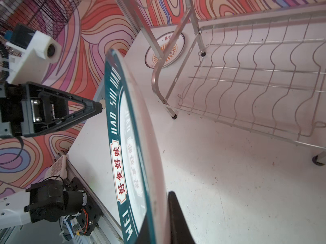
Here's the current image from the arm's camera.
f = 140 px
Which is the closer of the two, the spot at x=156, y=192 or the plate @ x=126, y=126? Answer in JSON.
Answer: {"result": "spot at x=156, y=192"}
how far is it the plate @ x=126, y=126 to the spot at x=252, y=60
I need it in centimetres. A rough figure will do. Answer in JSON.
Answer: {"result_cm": 39}
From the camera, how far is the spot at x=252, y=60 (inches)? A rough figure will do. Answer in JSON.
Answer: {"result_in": 15}
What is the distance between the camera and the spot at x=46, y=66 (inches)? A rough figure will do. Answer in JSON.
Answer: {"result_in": 9}
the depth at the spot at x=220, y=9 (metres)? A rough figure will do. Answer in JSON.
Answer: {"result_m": 0.51}
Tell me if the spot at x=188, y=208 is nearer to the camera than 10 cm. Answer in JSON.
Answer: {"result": false}
